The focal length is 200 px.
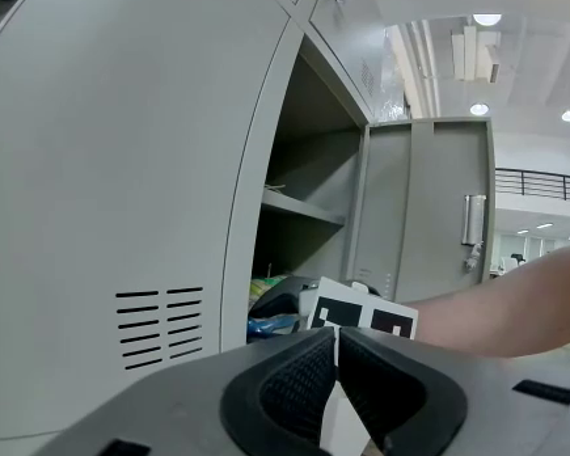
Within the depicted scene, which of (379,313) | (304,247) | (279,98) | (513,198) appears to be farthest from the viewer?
(513,198)

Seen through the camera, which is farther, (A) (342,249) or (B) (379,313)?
(A) (342,249)

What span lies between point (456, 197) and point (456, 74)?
607.3 cm

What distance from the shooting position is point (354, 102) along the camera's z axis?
328 mm

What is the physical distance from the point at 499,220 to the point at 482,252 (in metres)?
7.004

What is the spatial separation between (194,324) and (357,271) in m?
0.314

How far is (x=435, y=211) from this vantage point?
282mm

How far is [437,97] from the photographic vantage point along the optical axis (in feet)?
12.808

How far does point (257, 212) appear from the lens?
0.645 feet

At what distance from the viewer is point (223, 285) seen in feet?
0.575

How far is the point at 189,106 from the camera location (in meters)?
0.134

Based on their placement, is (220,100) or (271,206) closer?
(220,100)

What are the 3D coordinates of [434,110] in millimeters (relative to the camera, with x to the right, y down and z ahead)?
(4299, -3660, 4357)

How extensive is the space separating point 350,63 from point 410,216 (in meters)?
0.314

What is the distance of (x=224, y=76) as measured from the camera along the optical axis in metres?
0.147

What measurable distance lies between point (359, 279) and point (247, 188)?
0.980 feet

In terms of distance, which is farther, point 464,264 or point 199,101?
point 464,264

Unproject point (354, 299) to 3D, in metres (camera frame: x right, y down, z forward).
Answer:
(0.045, 0.048, 0.120)

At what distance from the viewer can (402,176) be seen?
1.082 ft

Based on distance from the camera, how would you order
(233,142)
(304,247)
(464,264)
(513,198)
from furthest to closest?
1. (513,198)
2. (304,247)
3. (464,264)
4. (233,142)

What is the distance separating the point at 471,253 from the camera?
234 millimetres

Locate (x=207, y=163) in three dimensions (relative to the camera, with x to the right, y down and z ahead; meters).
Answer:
(-0.062, -0.050, 0.153)

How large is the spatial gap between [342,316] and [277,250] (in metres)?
0.472
